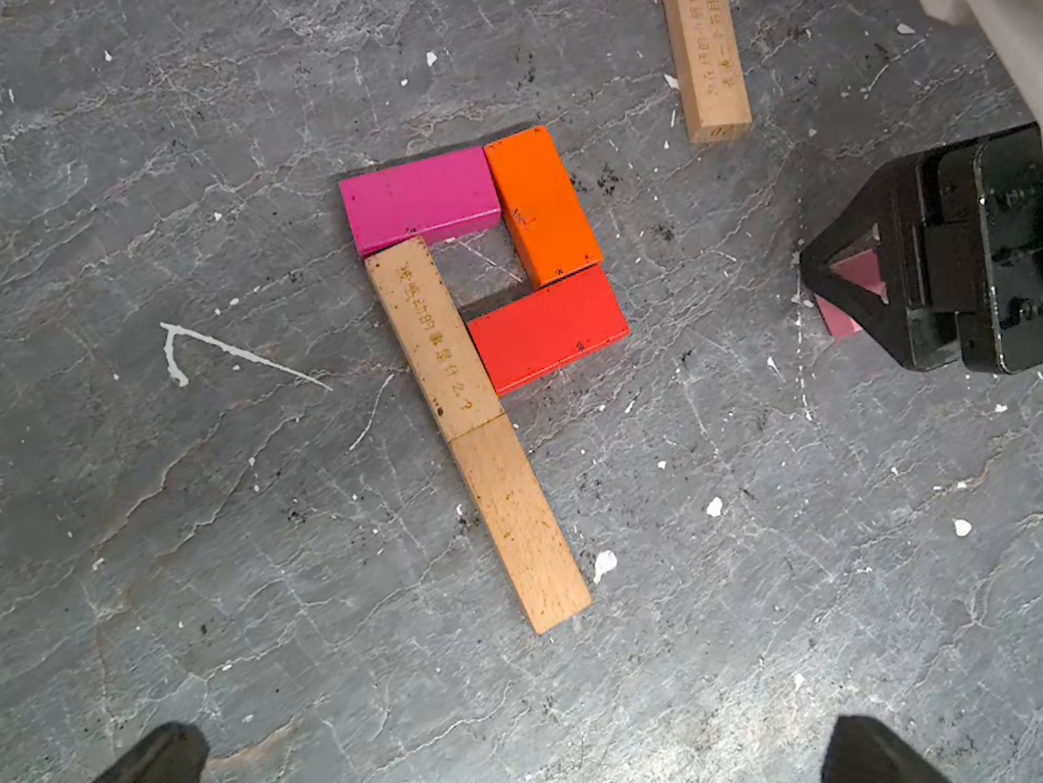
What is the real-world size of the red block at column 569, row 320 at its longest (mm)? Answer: ~59 mm
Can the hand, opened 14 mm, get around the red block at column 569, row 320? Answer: Nope
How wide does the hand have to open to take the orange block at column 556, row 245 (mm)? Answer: ~31 mm
